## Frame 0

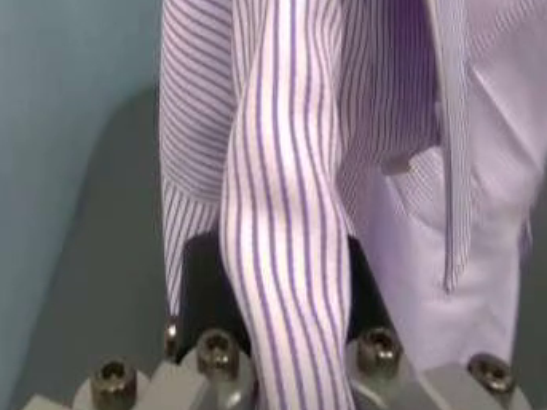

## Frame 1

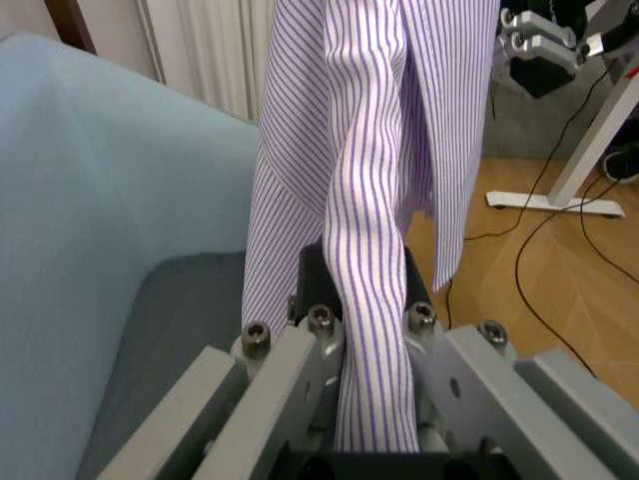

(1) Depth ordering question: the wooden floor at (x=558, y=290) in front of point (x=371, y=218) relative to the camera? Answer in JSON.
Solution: {"answer": false}
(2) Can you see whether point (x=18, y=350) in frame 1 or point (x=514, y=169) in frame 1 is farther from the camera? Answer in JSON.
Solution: {"answer": "point (x=514, y=169) in frame 1"}
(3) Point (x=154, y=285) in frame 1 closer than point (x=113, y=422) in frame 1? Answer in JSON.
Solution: {"answer": false}
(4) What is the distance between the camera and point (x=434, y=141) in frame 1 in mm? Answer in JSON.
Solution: {"answer_mm": 142}
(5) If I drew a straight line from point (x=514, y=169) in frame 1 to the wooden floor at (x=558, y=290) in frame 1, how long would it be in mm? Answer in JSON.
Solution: {"answer_mm": 514}
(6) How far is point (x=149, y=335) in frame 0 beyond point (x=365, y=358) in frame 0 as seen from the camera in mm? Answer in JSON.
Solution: {"answer_mm": 493}
